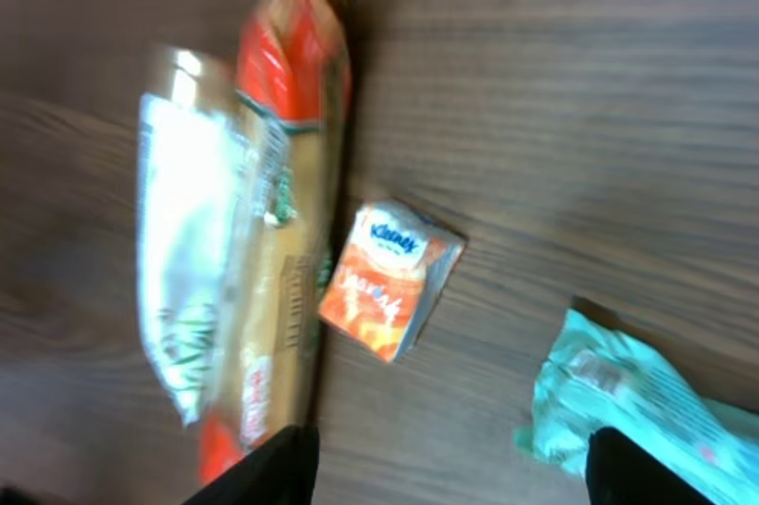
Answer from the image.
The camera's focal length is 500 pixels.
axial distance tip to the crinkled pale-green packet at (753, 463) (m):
0.087
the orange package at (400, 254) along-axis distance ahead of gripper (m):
0.153
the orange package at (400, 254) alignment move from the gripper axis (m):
left 0.026 / down 0.022
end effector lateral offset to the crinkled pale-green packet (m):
right 0.129
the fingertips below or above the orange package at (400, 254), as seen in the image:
below
